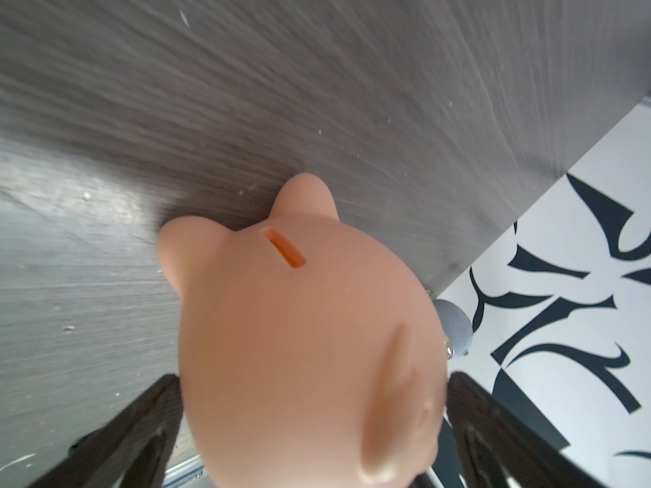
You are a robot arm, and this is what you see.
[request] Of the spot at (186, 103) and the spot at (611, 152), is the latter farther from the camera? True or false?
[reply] true
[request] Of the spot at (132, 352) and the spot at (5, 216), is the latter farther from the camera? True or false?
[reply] false
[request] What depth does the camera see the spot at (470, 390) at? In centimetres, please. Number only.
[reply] 8.8
